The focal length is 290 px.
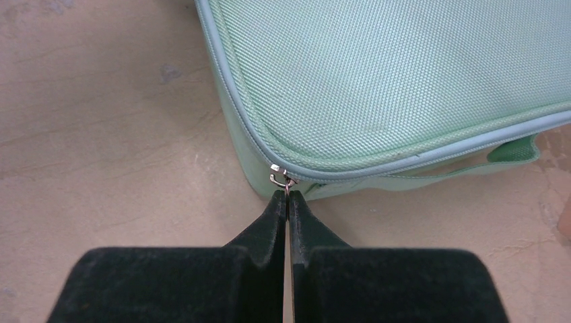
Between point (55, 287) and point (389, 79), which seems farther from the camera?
point (55, 287)

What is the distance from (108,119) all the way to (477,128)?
230mm

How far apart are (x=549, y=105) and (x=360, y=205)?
4.80 inches

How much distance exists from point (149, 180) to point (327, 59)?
0.479 feet

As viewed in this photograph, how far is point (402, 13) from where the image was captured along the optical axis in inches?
5.82

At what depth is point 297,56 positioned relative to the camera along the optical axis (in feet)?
0.443

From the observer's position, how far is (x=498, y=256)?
0.723ft

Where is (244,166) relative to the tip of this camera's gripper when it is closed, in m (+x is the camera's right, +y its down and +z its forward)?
(-0.032, -0.015, 0.061)

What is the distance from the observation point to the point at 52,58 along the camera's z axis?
21.8 cm

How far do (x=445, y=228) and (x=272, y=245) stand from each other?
189 mm

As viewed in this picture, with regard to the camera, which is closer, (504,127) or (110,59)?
(504,127)

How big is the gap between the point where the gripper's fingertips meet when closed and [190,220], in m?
0.085

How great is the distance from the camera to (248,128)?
122mm

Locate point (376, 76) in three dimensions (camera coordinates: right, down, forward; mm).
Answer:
(39, -41, 134)

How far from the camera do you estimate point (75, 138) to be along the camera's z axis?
204 mm

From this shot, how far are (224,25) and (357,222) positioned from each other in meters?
0.154

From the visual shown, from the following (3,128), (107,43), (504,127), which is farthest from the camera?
(107,43)

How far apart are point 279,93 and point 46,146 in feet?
0.589

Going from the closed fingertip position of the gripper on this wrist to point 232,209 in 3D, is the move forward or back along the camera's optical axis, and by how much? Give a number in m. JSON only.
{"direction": "forward", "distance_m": 0.054}

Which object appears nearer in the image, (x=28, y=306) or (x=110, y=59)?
(x=28, y=306)

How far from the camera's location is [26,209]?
18.7 cm

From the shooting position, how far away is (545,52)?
0.478 ft

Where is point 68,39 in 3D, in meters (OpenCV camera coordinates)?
(-0.172, -0.099, 0.224)

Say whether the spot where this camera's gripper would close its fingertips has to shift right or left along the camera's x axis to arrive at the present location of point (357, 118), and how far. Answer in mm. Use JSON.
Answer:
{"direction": "right", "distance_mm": 30}

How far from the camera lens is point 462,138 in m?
0.125

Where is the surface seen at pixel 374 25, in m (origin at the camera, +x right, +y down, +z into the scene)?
(0.041, -0.070, 0.144)

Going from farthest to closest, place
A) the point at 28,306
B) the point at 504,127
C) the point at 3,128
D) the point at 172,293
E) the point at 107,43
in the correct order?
1. the point at 107,43
2. the point at 3,128
3. the point at 28,306
4. the point at 504,127
5. the point at 172,293
